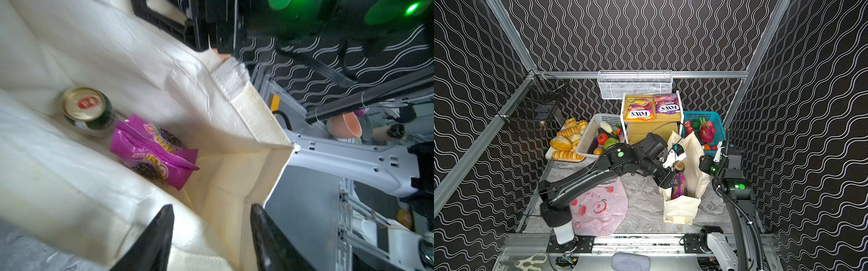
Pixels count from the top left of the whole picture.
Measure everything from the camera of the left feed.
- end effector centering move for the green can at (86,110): Left: 7.7 inches; up: 0.1 inches
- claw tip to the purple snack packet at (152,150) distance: 6.4 inches
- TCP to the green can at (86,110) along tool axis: 6.5 inches
